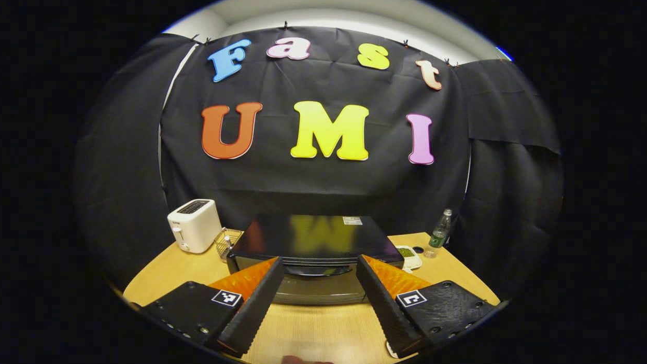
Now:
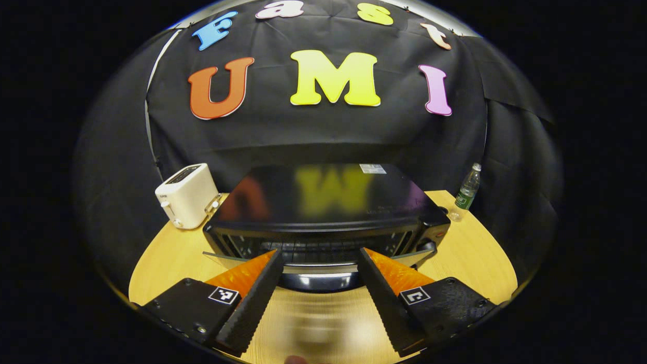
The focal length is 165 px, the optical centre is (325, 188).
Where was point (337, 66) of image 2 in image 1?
[333, 120]
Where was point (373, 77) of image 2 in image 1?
[363, 131]
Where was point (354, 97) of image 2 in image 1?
[345, 152]
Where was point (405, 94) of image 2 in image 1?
[391, 147]
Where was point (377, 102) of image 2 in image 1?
[365, 157]
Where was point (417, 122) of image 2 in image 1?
[401, 172]
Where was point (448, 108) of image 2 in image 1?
[430, 157]
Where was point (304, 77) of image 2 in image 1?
[304, 130]
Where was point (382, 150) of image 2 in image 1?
[367, 200]
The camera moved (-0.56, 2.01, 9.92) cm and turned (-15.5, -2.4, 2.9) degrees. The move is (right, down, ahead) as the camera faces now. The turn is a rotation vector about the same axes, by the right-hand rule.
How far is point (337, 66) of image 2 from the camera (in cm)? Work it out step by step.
Same point in image 1: (333, 120)
Lens distortion: too large to triangulate
Depth ≈ 45.0 cm
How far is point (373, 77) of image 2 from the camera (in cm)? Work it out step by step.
Same point in image 1: (363, 131)
Lens distortion: too large to triangulate
Depth ≈ 47.6 cm
